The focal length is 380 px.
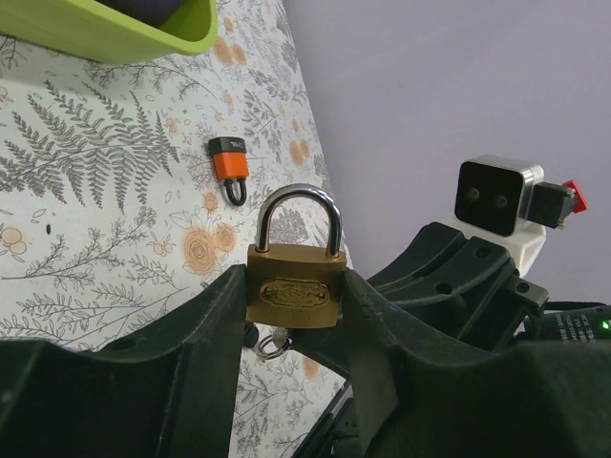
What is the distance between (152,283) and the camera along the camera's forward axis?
291mm

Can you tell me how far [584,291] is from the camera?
0.56 metres

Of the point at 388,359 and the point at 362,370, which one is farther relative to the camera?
the point at 362,370

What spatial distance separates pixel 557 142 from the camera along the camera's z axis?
0.55 metres

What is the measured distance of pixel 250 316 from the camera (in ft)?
0.48

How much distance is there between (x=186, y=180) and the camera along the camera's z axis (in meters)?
0.35

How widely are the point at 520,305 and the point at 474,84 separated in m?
0.51

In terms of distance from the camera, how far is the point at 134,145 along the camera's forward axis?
30.6 centimetres

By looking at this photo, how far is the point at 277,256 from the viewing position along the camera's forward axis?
0.14m

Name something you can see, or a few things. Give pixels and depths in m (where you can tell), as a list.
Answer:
- small silver ring (268, 340)
- orange-and-black padlock (230, 165): 0.388 m
- key (250, 334)
- brass padlock (294, 287): 0.140 m

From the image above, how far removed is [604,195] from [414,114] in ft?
0.99

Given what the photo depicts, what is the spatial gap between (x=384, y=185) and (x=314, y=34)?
1.017 ft

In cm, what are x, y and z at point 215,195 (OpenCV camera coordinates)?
(-8.4, -3.8, 38.3)

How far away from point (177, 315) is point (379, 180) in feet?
2.01

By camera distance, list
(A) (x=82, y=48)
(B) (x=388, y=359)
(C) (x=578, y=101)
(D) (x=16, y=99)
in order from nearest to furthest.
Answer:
(B) (x=388, y=359), (D) (x=16, y=99), (A) (x=82, y=48), (C) (x=578, y=101)

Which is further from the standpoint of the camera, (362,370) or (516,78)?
(516,78)

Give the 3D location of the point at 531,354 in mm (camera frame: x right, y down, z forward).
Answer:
(23, 12, 36)

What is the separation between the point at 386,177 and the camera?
0.66m
